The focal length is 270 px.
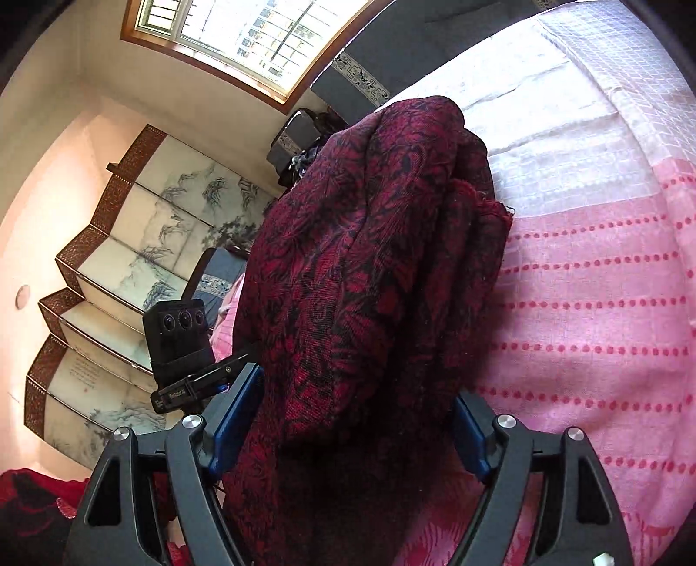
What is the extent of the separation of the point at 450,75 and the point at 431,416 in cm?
44.0

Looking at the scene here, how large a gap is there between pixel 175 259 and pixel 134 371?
1006 mm

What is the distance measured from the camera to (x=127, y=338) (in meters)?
1.655

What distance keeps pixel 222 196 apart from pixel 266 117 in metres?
0.727

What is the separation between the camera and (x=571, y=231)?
0.286ft

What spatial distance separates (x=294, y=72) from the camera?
4.237 ft

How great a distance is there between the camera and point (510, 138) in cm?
14.1

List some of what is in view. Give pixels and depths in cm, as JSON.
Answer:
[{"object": "painted folding screen", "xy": [131, 244], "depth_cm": 161.7}]

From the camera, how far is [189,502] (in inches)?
1.57

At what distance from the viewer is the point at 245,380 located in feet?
0.319

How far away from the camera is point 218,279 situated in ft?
5.356

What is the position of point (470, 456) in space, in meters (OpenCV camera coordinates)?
(0.039, 0.050, 0.067)

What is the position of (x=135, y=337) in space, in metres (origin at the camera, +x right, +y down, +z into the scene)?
(-1.732, 0.332, 1.709)

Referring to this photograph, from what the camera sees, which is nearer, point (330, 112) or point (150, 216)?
point (330, 112)

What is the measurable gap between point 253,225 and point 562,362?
221.8cm

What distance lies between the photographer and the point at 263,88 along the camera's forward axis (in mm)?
1326

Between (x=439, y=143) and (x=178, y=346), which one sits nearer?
(x=439, y=143)

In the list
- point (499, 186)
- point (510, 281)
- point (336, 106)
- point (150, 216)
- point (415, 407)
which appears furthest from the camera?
point (150, 216)
